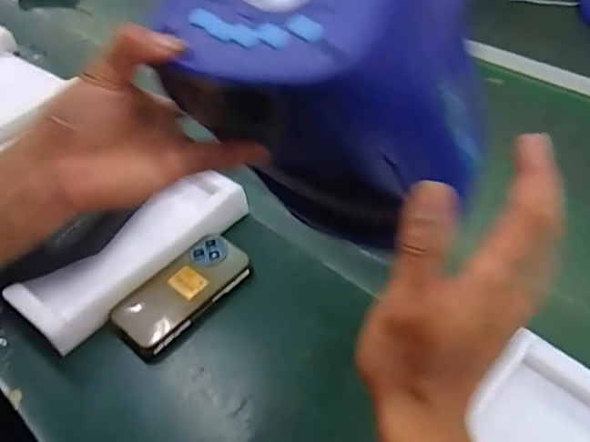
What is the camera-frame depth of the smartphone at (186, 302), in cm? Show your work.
Edges: (123, 341), (234, 245)
True span across the line of sight ~ 16.9 cm
Span in pixels = sqrt((234 - 123)**2 + (341 - 245)**2) = 147 px
Focal length ~ 520 px
Distance from the camera = focal length * true span / span in pixels = 520 * 16.9 / 147 = 59.8 cm
